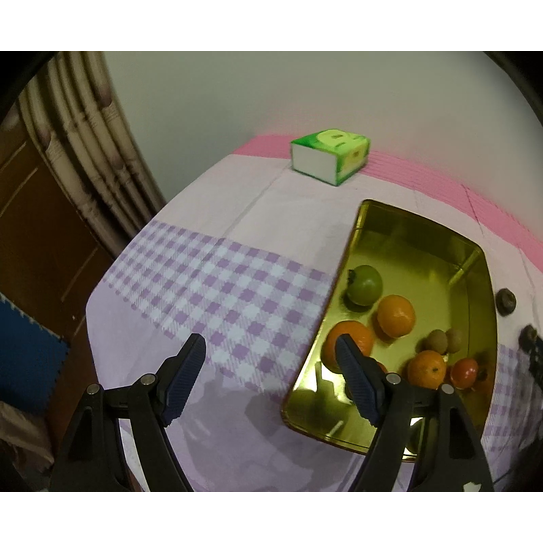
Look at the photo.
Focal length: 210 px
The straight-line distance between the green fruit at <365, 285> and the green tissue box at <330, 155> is 22.3 centimetres.
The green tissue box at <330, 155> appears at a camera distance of 27.2 centimetres.
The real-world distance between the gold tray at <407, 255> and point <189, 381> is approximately 25.9 centimetres.
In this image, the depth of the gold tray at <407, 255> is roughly 21.7 centimetres.
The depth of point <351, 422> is 13.6 centimetres.
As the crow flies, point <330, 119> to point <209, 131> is 39.6 centimetres.
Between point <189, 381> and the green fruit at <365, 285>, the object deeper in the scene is the green fruit at <365, 285>.
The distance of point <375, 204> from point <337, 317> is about 13.6 centimetres.
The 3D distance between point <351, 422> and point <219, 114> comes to 75.1 centimetres.
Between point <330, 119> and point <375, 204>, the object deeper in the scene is point <330, 119>.
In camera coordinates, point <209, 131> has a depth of 54.2 centimetres.
